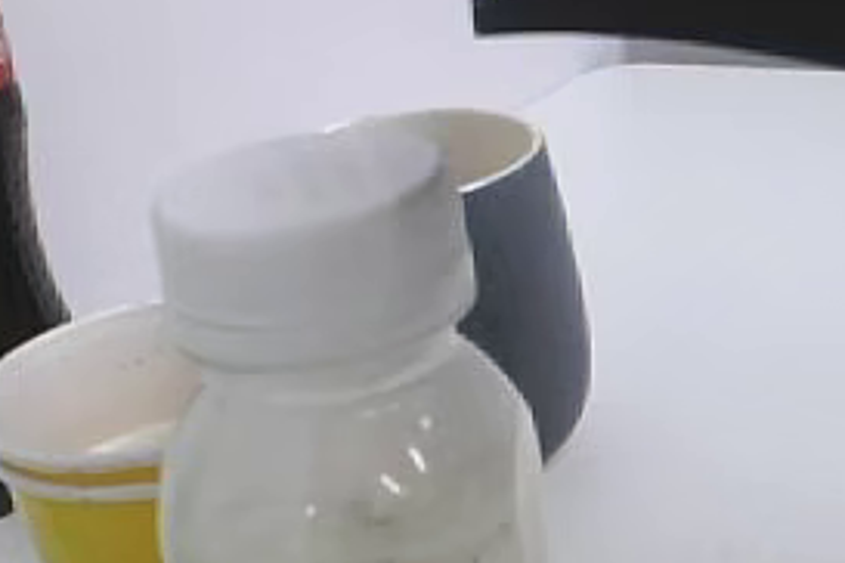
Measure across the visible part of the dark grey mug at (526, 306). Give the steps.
True span ≈ 10.2 cm
Edges: (465, 108), (567, 439)
Span in the image = √((567 - 465)² + (439 - 108)²) = 346 px
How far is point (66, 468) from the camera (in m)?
0.269
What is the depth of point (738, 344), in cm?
46.6
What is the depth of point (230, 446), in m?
0.197
